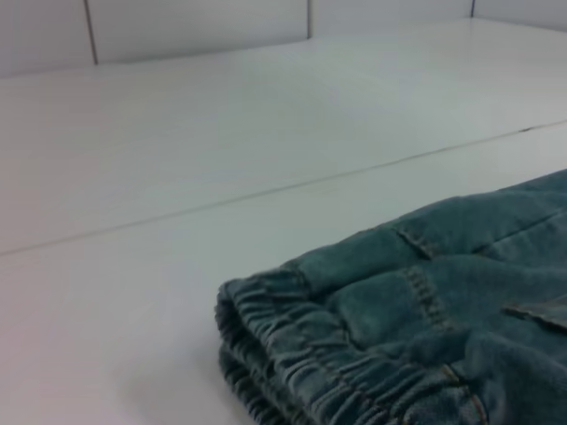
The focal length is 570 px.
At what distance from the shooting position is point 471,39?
1.03 meters

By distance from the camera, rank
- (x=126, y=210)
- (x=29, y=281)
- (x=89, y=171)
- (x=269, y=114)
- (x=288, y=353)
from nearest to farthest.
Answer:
(x=288, y=353)
(x=29, y=281)
(x=126, y=210)
(x=89, y=171)
(x=269, y=114)

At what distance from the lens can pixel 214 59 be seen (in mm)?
955

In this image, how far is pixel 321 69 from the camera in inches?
33.88

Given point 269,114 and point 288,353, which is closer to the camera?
point 288,353

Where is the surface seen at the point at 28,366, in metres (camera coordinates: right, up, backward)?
(-0.131, -0.079, -0.292)

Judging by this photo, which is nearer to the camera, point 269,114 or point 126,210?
point 126,210

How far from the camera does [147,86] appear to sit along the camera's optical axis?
80.4 centimetres

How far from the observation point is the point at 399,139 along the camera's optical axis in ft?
1.90

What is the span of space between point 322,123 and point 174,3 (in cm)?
44.5

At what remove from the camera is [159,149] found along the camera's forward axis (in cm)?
57.1

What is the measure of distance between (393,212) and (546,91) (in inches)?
15.87

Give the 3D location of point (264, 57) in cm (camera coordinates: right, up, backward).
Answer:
(-3.2, 26.1, -95.9)

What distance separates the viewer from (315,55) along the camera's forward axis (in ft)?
3.13

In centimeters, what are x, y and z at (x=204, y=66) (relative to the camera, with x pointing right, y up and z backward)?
(-12.5, 23.2, -90.5)

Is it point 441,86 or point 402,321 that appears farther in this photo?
point 441,86

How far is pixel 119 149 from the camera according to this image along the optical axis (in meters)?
0.57

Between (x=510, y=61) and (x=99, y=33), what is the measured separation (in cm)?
63.2

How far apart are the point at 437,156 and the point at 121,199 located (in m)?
0.29

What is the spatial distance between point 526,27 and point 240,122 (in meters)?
0.75

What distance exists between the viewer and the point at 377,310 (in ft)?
0.89

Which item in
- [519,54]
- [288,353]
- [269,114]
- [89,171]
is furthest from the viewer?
[519,54]

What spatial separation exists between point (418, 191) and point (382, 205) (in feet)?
0.13
